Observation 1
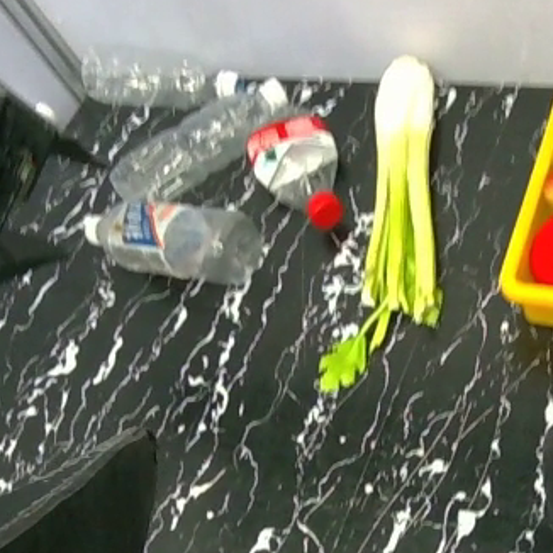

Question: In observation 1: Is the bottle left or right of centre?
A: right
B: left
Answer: B: left

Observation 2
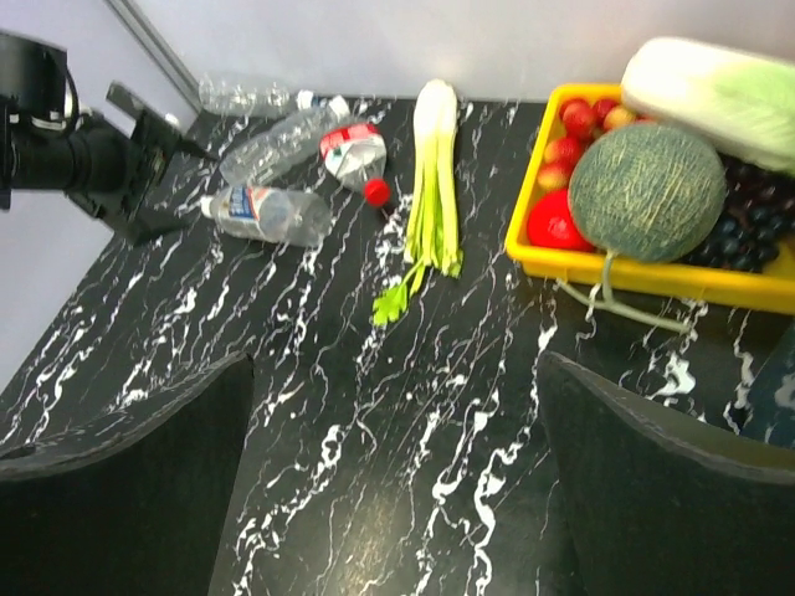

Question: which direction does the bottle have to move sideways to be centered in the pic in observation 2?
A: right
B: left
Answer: A: right

